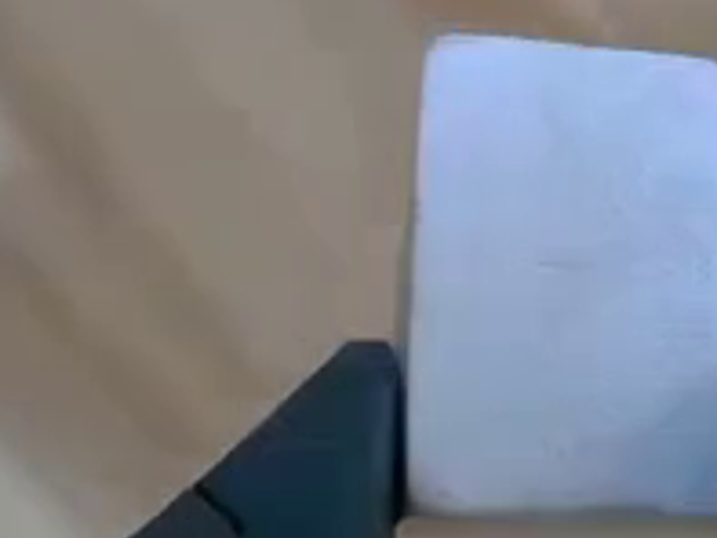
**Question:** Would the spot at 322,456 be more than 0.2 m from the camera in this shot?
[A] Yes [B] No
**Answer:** B

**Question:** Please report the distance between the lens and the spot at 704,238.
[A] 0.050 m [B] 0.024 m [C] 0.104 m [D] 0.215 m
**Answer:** C

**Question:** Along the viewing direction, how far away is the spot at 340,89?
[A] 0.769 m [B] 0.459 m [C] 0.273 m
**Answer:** C

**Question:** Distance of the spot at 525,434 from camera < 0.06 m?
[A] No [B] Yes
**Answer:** A

